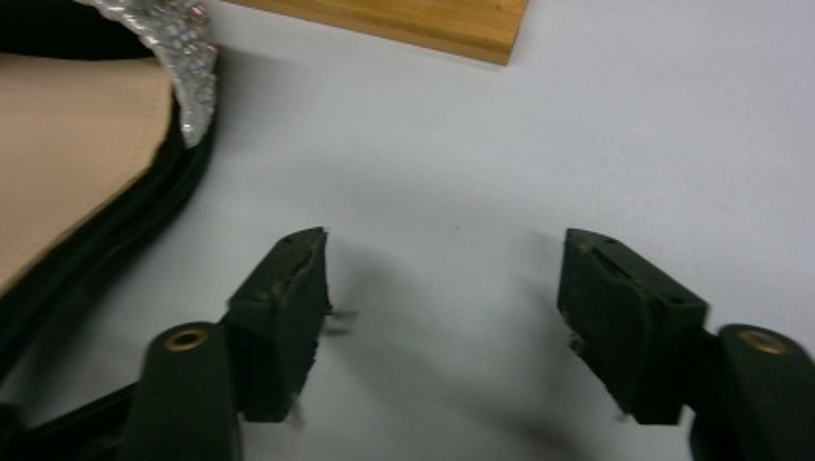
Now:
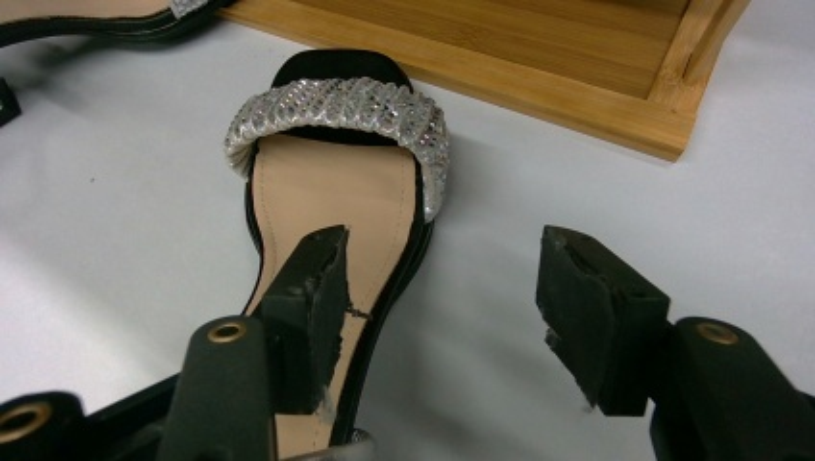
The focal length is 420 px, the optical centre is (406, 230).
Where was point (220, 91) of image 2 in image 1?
out of view
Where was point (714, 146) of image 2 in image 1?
[546, 47]
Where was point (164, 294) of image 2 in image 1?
out of view
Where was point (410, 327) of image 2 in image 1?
[167, 289]
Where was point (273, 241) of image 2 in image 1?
out of view
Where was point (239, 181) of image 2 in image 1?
out of view
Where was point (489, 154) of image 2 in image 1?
[290, 71]
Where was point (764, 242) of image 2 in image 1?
[603, 141]
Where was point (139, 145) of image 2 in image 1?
out of view
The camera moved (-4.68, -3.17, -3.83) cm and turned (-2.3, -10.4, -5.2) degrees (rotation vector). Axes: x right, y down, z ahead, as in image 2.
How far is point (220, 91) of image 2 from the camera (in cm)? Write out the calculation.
In image 1: out of view, so can't triangulate
Depth ≈ 23.7 cm
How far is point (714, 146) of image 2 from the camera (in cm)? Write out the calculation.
In image 1: (546, 47)
Lens distortion: small
Corrected for the turn = (546, 47) rotated by (2.3, 10.4, 5.2) degrees = (660, 28)
Shift in y = 28 - 146 = -118 px
Pixels from centre = 28 - 230 = -202 px
Depth = (focal length * move down - pixels from centre * move ahead) / shift = (420 * (-3.17) - (-202) * (-3.83)) / (-118) = (-1331.4 - 773.66) / (-118) = -2105.06 / (-118) = 17.8 cm
